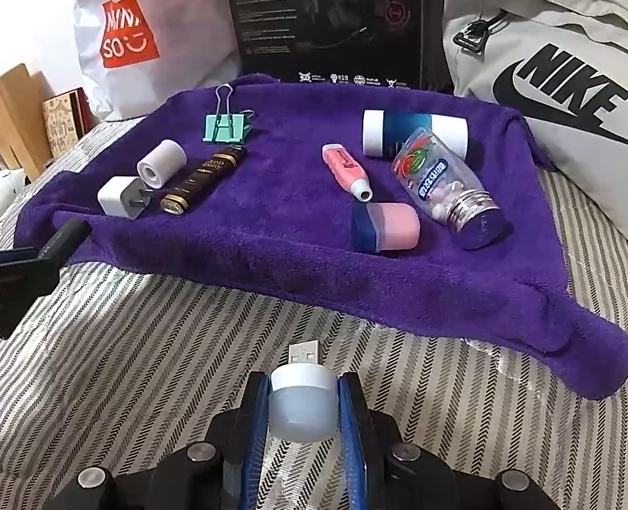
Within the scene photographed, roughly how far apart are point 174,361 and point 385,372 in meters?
0.103

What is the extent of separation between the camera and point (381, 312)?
162 millimetres

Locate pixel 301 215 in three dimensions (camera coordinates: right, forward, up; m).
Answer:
(-0.008, 0.224, 0.025)

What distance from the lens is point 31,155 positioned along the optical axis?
668 mm

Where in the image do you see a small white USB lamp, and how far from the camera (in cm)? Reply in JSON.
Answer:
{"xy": [300, 400], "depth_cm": 10.5}

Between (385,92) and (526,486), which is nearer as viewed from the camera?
(526,486)

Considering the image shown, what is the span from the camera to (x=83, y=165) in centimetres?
34.9

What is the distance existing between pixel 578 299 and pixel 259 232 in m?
0.196

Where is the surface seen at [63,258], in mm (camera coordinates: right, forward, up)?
(-126, 151, 2)

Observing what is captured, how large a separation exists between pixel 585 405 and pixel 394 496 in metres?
0.126

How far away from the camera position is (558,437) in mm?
117

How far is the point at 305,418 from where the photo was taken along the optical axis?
0.104 meters

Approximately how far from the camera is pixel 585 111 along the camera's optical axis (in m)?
0.185

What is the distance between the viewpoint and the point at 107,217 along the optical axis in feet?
0.640

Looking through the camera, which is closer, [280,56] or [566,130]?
[566,130]

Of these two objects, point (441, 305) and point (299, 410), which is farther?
point (441, 305)

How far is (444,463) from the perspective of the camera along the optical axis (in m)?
0.069

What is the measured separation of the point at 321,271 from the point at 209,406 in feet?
0.260
